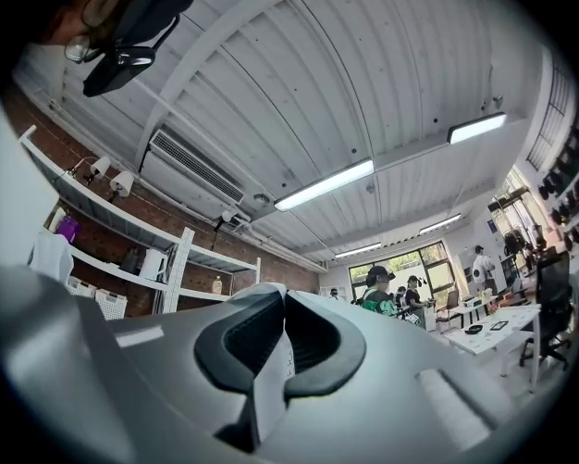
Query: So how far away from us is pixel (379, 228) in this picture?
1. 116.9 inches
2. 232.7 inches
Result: 1.
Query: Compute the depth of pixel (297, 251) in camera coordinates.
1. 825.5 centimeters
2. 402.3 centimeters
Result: 2.
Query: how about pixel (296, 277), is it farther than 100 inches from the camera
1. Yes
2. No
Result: 1.
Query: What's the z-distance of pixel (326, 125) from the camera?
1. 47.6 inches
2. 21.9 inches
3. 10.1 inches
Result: 1.
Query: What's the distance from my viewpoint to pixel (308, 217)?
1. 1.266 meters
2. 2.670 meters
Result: 2.
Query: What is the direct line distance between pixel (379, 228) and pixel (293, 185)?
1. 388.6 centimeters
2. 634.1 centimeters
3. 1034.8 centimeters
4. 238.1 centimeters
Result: 4.
